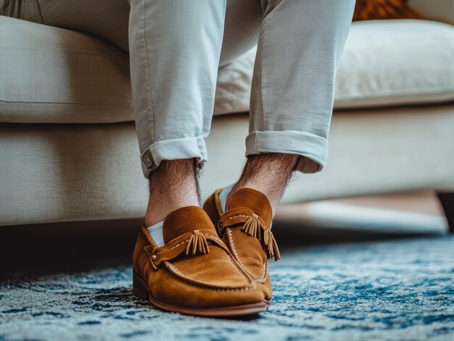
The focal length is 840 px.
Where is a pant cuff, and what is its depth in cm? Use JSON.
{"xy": [291, 147], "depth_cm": 130.9}
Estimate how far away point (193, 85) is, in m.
1.229
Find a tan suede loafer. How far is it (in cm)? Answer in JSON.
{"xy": [192, 270], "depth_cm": 119.0}
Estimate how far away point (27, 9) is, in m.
1.543
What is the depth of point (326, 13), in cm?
132.6
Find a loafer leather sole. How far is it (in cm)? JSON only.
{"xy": [208, 311], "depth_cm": 114.5}
